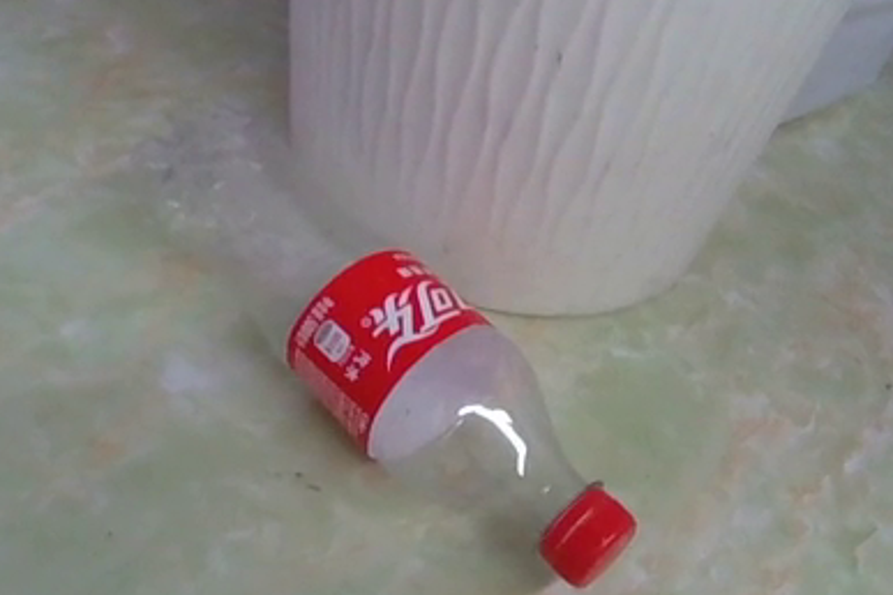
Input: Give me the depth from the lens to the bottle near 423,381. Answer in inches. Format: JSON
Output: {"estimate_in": 11.6}
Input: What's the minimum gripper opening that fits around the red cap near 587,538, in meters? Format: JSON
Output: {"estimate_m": 0.030}
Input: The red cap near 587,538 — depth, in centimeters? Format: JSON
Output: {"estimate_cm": 27.8}
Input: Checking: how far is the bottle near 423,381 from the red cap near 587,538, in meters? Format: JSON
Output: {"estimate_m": 0.072}
